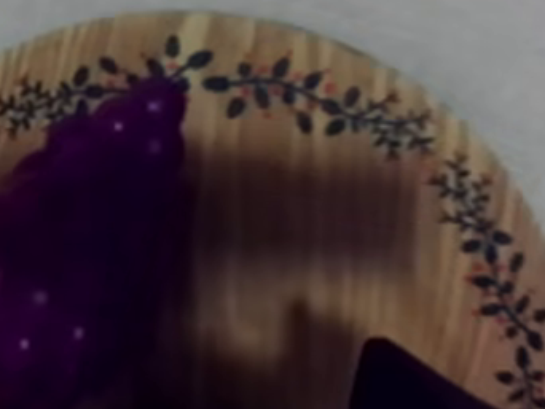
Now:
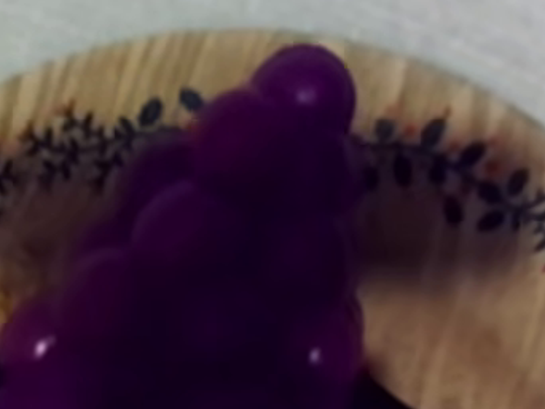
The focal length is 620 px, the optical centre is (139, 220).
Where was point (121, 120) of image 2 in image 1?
[61, 83]
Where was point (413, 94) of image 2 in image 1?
[262, 44]
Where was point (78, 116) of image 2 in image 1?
[31, 85]
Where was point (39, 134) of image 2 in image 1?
[5, 100]
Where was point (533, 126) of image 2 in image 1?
[357, 56]
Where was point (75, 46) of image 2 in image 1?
[26, 38]
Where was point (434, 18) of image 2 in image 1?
out of view
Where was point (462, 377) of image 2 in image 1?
[335, 250]
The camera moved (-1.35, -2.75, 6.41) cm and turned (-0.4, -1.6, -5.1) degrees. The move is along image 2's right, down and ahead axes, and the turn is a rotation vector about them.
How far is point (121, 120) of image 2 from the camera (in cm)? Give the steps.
Same point in image 1: (61, 83)
Lens distortion: small
With the camera's turn undone = (61, 83) rotated by (0.4, 1.6, 5.1) degrees = (91, 73)
Parallax in y = 73 - 120 = -47 px
Pixels from centre = 73 - 220 = -147 px
Depth = (focal length × move down - pixels from centre × move ahead) / parallax = (620 × (-2.75) - (-147) × 6.41) / (-47) = (-1705 - (-942.27)) / (-47) = -762.73 / (-47) = 16.2 cm
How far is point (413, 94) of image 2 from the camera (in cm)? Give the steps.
Same point in image 1: (262, 44)
Lens distortion: too large to triangulate
Depth ≈ 14.0 cm
